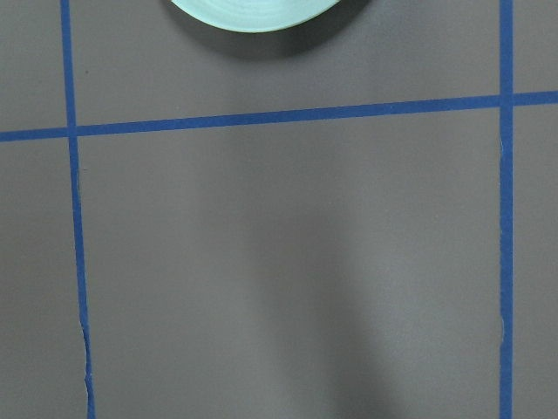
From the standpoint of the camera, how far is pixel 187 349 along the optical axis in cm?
40.6

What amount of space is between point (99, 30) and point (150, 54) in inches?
2.30

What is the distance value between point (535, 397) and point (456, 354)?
76 millimetres

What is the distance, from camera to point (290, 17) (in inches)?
13.28

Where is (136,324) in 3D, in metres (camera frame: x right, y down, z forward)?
(-0.147, 0.119, 0.413)

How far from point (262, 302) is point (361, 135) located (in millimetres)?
182

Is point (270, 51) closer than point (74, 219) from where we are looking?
Yes

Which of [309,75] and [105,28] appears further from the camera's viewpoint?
[105,28]

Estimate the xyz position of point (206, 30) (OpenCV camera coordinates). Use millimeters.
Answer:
(-68, -166, 376)

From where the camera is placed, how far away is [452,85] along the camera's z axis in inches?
13.50

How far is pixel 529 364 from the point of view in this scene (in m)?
0.35

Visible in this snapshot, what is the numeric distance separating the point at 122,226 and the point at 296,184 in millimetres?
182

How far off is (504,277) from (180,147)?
1.038ft

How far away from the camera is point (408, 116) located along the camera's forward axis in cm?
35.1

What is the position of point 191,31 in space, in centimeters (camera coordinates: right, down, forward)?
(-8.3, -16.6, 37.9)

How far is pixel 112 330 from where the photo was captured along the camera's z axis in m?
0.42

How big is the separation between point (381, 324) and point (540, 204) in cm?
17.1

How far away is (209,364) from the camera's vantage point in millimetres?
403

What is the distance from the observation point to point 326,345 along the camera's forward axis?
15.00 inches

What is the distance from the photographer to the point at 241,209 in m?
0.39

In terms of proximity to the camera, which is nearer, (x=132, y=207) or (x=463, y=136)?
(x=463, y=136)
